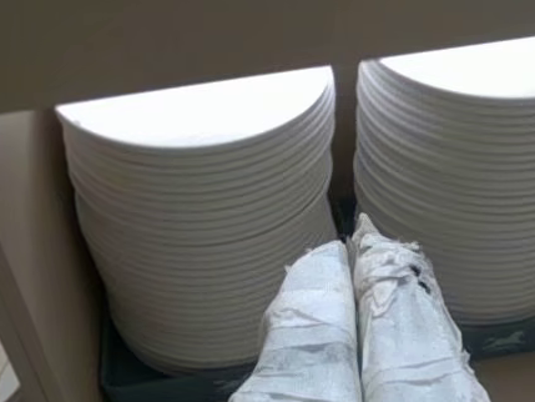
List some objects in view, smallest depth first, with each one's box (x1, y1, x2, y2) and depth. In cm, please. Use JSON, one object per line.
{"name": "white plate", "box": [57, 66, 333, 149], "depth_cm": 63.3}
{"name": "white plate", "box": [62, 87, 334, 171], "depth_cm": 66.1}

